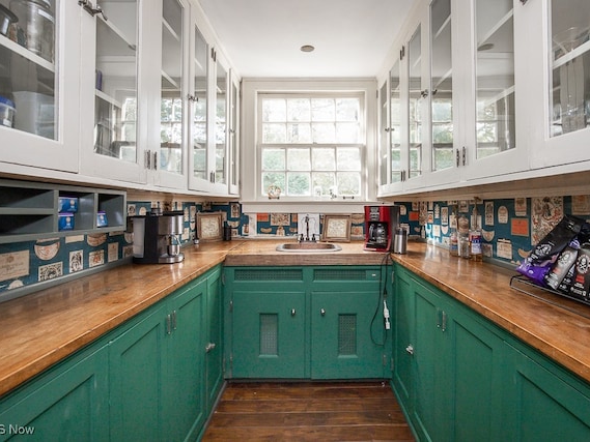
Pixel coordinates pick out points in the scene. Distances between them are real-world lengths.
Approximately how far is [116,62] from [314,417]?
211cm

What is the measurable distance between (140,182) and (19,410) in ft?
3.12

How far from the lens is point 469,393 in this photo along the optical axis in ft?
3.87

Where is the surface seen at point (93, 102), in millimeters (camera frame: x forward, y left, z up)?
(1141, 680, 401)

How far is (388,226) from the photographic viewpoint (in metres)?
2.38

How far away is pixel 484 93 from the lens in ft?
4.29

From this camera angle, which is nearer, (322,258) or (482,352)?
(482,352)

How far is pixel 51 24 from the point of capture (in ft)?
3.19

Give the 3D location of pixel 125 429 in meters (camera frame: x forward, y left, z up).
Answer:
(1.06, 0.53, -0.66)

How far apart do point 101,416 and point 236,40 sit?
2.40 m

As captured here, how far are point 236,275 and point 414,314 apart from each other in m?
1.19

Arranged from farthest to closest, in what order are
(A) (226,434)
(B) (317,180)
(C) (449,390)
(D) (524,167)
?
(B) (317,180)
(A) (226,434)
(C) (449,390)
(D) (524,167)

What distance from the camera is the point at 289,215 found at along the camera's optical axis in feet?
10.3

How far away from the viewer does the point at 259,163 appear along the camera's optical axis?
3.21 meters

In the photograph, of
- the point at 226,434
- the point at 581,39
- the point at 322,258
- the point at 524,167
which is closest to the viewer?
the point at 581,39

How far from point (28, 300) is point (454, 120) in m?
1.89

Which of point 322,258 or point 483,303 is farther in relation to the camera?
point 322,258

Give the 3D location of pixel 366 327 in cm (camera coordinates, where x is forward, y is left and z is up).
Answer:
(229, -51, -75)

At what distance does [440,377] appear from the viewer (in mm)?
1452

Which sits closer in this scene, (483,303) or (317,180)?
(483,303)

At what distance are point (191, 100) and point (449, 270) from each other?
172 centimetres

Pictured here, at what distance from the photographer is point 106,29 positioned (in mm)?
1216

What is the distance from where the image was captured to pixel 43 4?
37.6 inches
